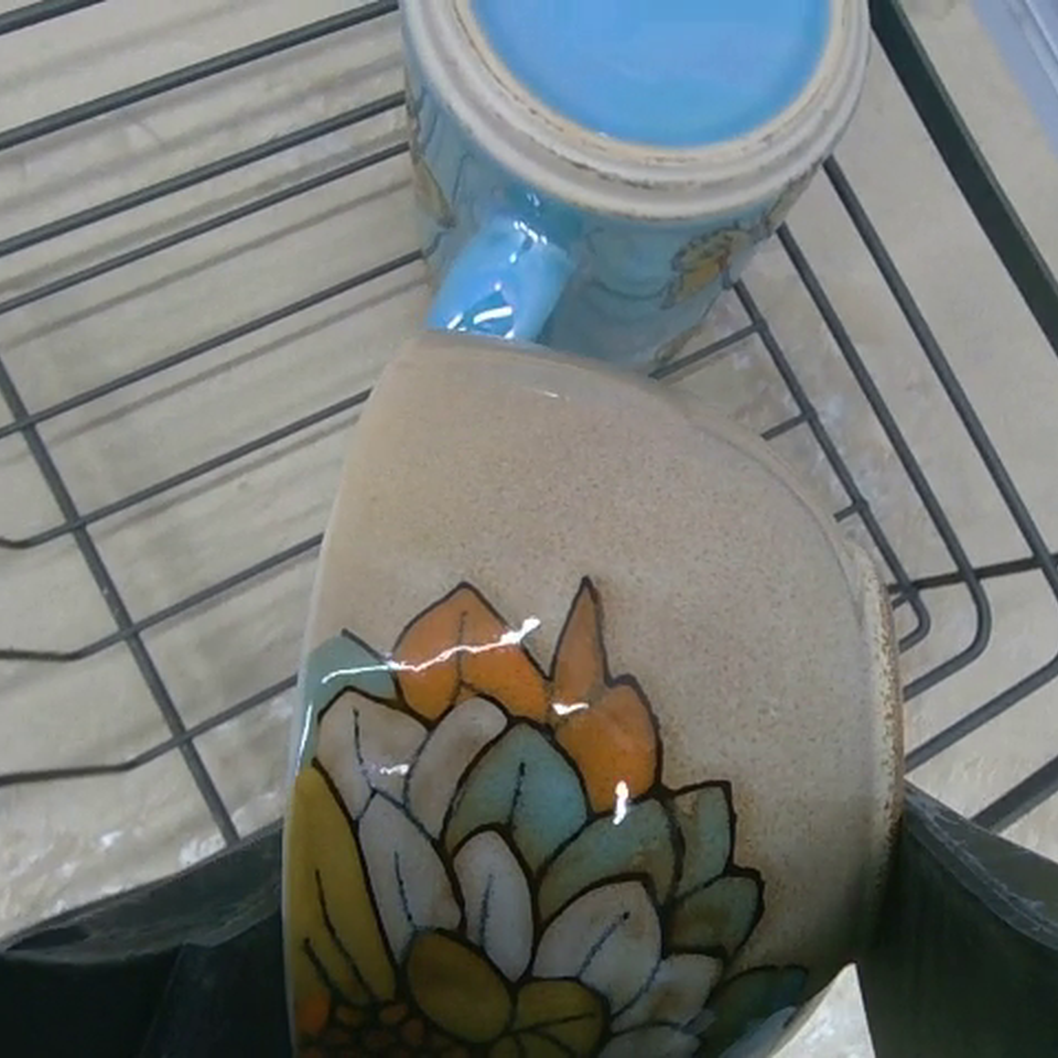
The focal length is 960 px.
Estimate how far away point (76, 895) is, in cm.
24.7
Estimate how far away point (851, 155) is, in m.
0.322
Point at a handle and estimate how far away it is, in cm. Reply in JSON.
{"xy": [510, 270], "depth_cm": 17.2}
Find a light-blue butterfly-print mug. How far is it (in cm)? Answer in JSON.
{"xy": [627, 122], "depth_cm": 16.1}
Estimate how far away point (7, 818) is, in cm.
24.7
